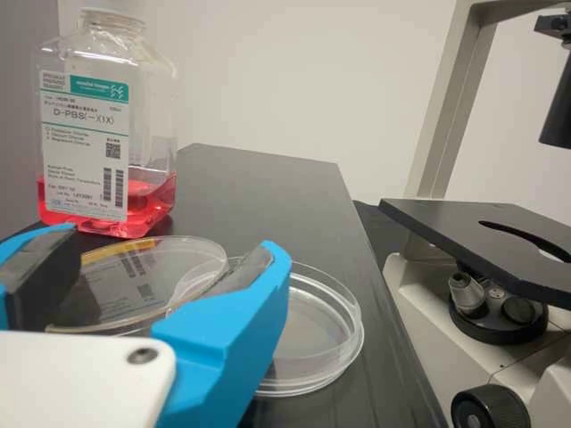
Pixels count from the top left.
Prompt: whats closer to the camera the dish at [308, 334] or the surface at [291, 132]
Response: dish at [308, 334]

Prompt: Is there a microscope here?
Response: Yes, on the right

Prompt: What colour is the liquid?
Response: Pinkish red

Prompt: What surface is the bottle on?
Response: A dark tabletop

